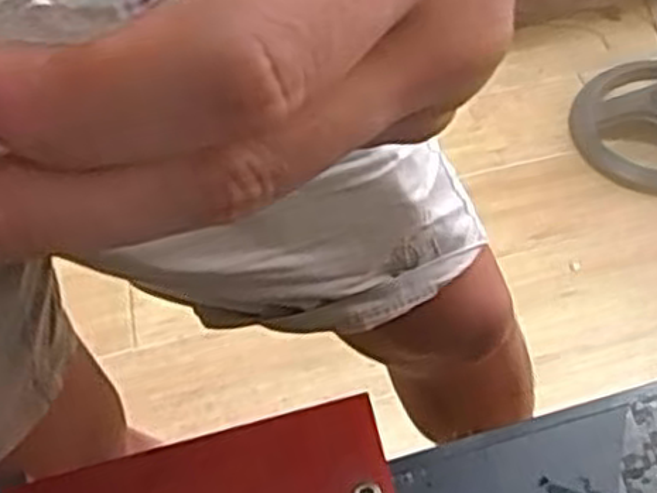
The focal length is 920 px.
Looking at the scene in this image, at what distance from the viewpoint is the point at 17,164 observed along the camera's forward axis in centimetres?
15.5

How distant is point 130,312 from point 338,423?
1.192 m

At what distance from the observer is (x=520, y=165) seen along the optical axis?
1494 mm

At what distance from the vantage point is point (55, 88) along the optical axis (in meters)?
0.144

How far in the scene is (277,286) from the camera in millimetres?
569

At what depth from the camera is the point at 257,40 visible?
0.139 m

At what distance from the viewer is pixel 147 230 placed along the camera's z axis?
16.2 cm

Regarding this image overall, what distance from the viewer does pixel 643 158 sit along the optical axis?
1440 mm

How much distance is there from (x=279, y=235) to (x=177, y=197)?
0.388 meters

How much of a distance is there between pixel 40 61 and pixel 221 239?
397 mm

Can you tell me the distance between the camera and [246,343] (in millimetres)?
1325

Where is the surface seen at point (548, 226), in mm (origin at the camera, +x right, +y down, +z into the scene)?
(348, -33, 1420)

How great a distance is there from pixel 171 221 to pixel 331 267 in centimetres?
41.2

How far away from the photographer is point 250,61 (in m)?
0.139

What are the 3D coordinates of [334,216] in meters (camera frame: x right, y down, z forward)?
(0.007, -0.017, 0.550)

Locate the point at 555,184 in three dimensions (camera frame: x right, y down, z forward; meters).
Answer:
(0.370, -0.104, 1.463)
